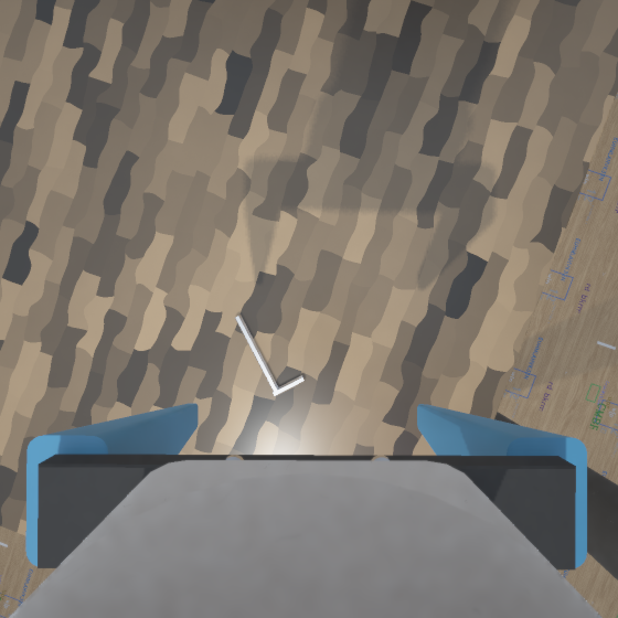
Prompt: Does the extended centerline of the gripper come within 23 mm of the hex key at (263, 363)?
Response: No

Prompt: Does the extended centerline of the gripper come within 50 mm of the point at (251, 445)?
Response: No

Prompt: Looking down the gripper's axis, how far ahead of the tips is the hex key at (263, 363) (millimeters)?
Response: 88

Prompt: In a straight line, how far is the point at (486, 200) from the fingertips (millimeters)?
Response: 199

Prompt: Looking at this frame, should the TCP go left to align with the point at (424, 283)?
Response: No

Prompt: Up or down, and how much, to bring the fingers in line with the point at (424, 283) in the wrist camera picture (millimeters)? Positive means up.
Response: 67

Prompt: Estimate how much forward motion is left before the fingertips draw even with the point at (251, 445). Report lengths in millimeters.
Response: 94

